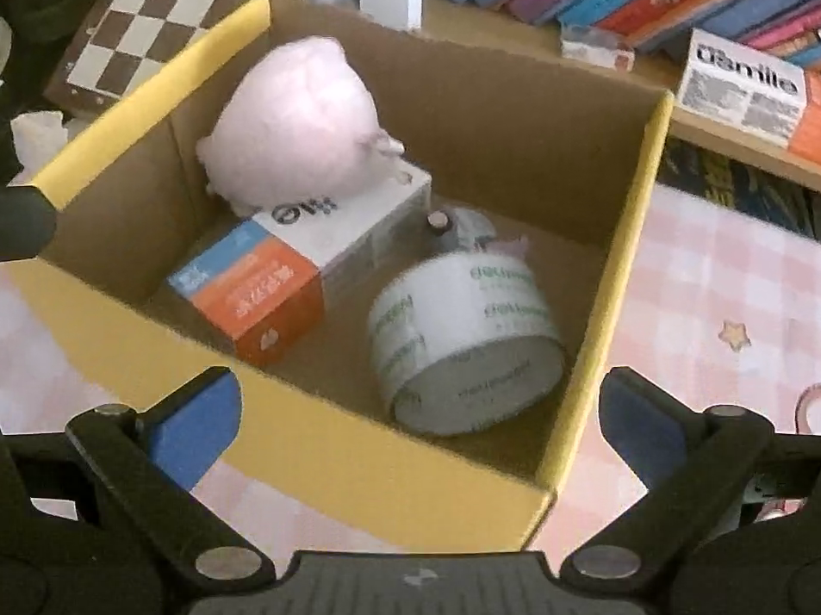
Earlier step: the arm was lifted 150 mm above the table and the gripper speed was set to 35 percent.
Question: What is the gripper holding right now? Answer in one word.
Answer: Nothing

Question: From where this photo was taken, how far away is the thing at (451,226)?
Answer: Somewhere near 33.0 centimetres.

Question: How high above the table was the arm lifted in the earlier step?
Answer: The arm was lifted 150 mm above the table.

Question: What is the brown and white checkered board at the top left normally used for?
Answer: Playing chess or checkers

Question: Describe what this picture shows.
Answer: An open yellow-edged cardboard box holding a pink plush toy, a white, blue and orange carton and a large roll with green print sits on a pink checked cloth, with a black gripper in front and books behind.

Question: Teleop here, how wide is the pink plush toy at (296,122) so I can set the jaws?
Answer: About 7.2 centimetres, judging by the image.

